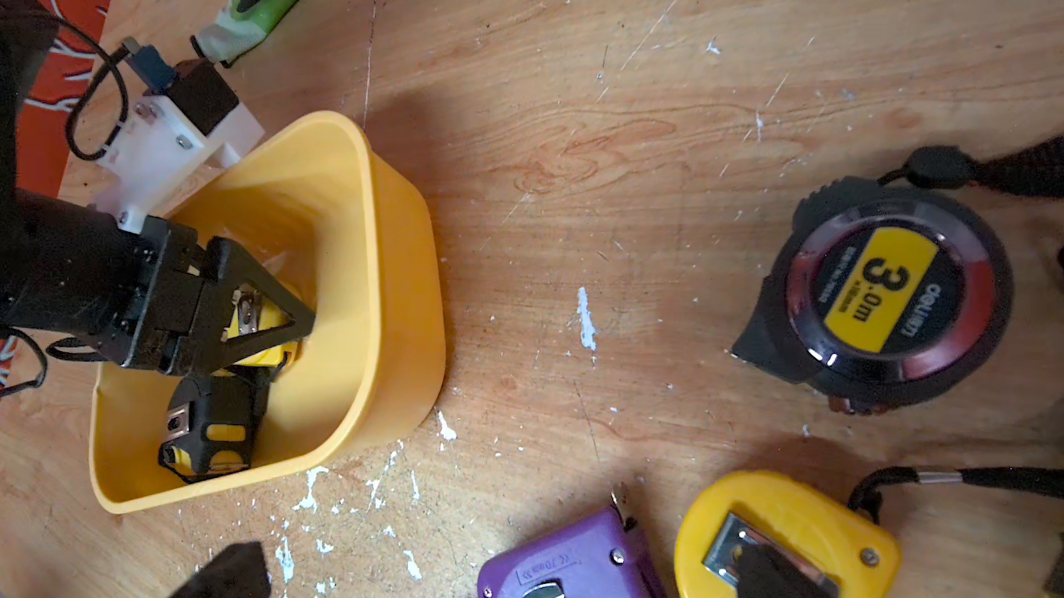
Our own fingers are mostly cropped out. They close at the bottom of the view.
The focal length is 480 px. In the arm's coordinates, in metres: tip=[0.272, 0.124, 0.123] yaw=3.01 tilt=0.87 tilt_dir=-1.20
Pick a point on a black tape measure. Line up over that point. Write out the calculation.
Black tape measure: at (880, 316)
Going straight down, the gripper lands at: (650, 510)
Offset right in the picture ~ 0.078 m
Offset up in the picture ~ 0.057 m
Picture right, in the arm's axes = (cos(yaw), sin(yaw)) = (cos(3.01), sin(3.01)) = (-0.991, 0.131)
Picture up, in the arm's axes = (-sin(yaw), cos(yaw)) = (-0.131, -0.991)
Move = offset right * picture right + offset up * picture up = 0.078 * (-0.991, 0.131) + 0.057 * (-0.131, -0.991) = (-0.085, -0.046) m
New position = tip + move = (0.272, 0.124) + (-0.085, -0.046) = (0.187, 0.078) m
Distance to move = sqrt((-0.085)**2 + (-0.046)**2) = 0.097 m
Already lined up (within 0.02 m)? 0.097 >= 0.02, so no
